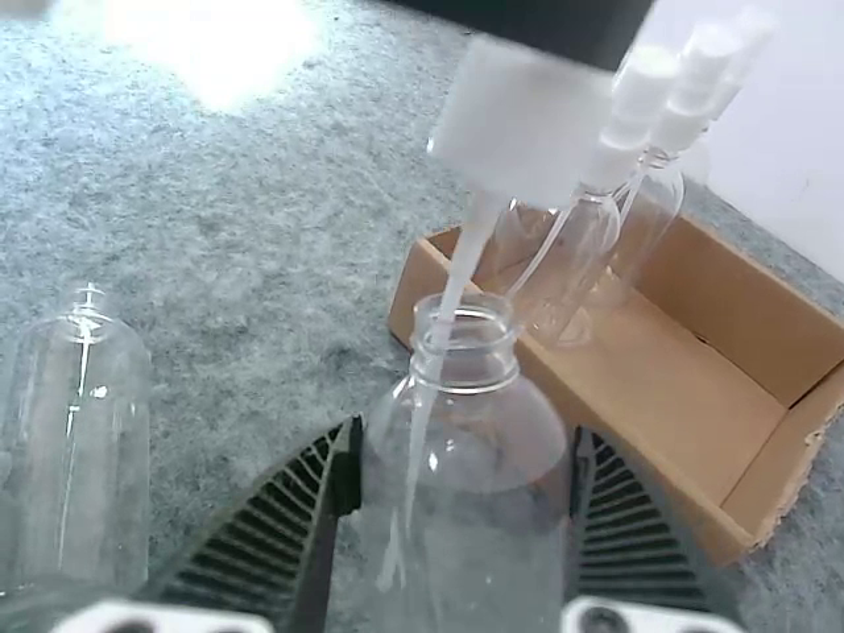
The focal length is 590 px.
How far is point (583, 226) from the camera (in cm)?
20.3
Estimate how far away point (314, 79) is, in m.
0.424
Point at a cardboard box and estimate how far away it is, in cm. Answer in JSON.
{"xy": [714, 375], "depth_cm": 31.4}
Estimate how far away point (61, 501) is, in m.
0.188
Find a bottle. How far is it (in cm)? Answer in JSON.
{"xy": [476, 561], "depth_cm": 12.0}
